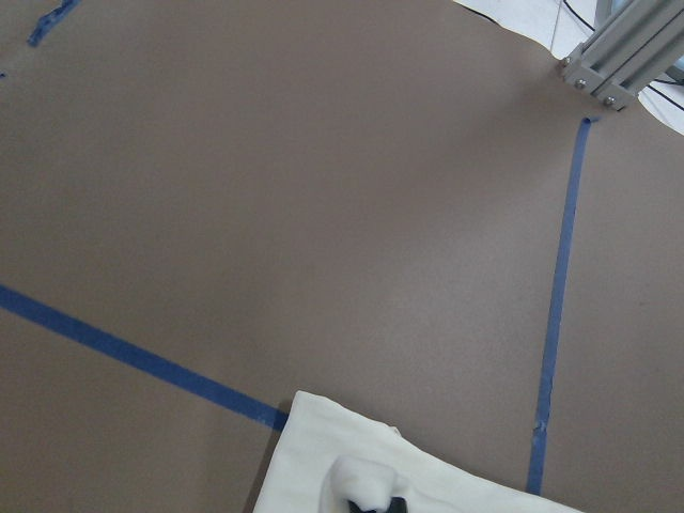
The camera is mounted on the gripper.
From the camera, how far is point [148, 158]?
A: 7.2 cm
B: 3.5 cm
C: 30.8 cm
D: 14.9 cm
C: 30.8 cm
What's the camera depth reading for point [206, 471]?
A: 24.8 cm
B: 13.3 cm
A: 24.8 cm
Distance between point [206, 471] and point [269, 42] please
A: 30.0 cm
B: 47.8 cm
A: 30.0 cm
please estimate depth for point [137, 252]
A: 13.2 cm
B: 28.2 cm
B: 28.2 cm
